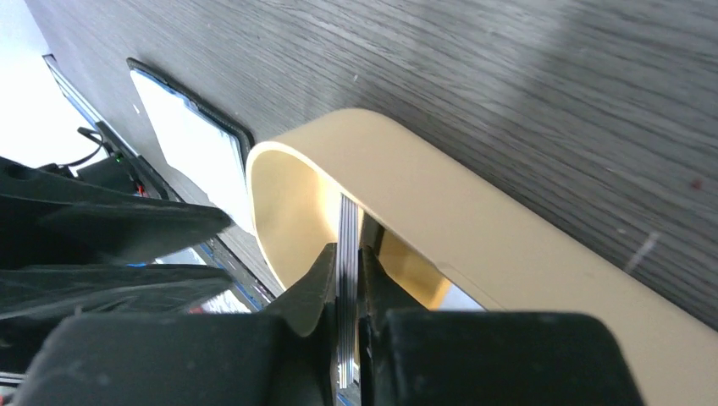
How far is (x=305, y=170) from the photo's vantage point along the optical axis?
15.7 cm

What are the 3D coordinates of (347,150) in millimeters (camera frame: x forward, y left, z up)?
(111, 2, 17)

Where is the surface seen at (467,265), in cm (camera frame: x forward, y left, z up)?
(9.1, -2.8, -1.4)

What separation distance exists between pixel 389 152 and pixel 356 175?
1.6 cm

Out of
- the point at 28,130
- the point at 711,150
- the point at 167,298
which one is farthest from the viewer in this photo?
the point at 28,130

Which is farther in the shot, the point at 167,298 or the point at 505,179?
the point at 167,298

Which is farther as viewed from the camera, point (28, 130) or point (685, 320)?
point (28, 130)

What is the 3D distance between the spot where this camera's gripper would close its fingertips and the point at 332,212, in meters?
0.036

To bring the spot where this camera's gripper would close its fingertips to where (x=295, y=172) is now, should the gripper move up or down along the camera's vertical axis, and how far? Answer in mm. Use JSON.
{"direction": "up", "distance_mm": 33}

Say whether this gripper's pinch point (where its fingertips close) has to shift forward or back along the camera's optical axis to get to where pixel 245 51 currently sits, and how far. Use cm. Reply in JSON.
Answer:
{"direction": "forward", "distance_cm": 3.1}

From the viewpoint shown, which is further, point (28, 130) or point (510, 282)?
point (28, 130)

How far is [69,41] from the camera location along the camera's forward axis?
0.439m

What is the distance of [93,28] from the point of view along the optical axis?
341 mm

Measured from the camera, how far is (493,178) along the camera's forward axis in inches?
4.60

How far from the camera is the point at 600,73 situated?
0.083m

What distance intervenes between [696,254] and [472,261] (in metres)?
0.053

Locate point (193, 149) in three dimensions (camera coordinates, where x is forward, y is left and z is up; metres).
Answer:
(0.280, 0.124, 0.045)

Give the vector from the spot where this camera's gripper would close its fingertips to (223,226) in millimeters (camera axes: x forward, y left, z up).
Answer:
(22, 59, 9)

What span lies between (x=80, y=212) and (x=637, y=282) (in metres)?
0.192

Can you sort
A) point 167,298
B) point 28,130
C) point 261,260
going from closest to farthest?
1. point 167,298
2. point 261,260
3. point 28,130

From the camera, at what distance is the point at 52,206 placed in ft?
0.461

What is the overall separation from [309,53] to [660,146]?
0.120 metres

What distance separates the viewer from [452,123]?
11.8cm

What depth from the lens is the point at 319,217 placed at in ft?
0.599

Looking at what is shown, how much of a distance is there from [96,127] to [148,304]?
0.521 metres

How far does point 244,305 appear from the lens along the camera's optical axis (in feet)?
1.545

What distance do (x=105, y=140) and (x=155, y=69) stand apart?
0.344 m
